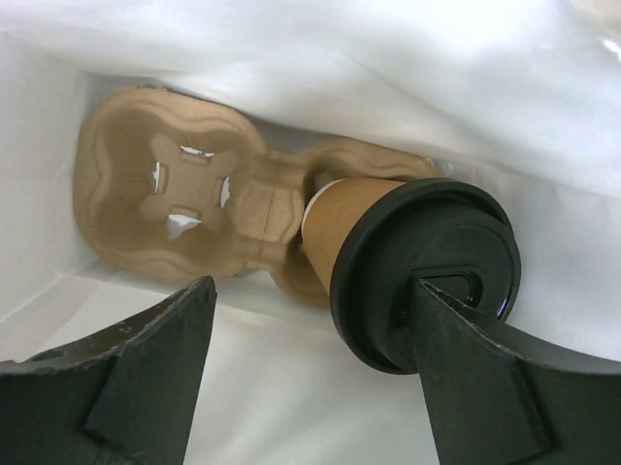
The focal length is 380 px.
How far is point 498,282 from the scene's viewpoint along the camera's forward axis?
0.15 m

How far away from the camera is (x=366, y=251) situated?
147 mm

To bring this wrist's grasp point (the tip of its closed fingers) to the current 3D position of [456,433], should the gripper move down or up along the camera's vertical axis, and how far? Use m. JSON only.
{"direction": "down", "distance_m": 0.032}

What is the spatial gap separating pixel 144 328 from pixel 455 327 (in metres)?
0.08

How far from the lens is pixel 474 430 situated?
88mm

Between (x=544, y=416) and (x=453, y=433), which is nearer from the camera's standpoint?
(x=544, y=416)

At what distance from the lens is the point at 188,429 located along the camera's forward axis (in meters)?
0.12

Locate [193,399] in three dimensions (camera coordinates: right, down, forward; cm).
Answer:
(-3.9, 5.2, 12.1)

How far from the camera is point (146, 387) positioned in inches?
3.44

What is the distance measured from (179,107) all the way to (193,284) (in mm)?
115

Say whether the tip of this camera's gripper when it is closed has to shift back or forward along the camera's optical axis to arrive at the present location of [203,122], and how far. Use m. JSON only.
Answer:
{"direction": "forward", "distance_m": 0.057}

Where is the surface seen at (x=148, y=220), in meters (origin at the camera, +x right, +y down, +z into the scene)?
(-0.098, -0.010, 0.225)

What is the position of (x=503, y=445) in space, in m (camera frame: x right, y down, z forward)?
(0.038, 0.042, 0.075)

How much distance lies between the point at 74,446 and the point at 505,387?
0.261 feet

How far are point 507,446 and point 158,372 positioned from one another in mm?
80

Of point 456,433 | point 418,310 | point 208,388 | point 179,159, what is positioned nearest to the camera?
point 456,433

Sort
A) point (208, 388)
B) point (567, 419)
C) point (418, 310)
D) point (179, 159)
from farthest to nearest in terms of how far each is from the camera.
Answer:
point (179, 159) > point (208, 388) > point (418, 310) > point (567, 419)

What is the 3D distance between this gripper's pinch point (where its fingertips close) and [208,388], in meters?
0.08

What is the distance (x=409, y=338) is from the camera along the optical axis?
14.6 cm

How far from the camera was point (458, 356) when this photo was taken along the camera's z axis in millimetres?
97

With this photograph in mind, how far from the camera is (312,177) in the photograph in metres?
0.22

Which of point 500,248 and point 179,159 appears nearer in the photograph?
point 500,248

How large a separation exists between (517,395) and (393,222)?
84 mm

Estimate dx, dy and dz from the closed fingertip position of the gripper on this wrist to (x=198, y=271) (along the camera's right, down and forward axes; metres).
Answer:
(-0.067, 0.001, 0.076)

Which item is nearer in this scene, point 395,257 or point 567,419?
point 567,419

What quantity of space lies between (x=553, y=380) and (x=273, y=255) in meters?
0.18

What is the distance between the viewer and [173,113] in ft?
0.67
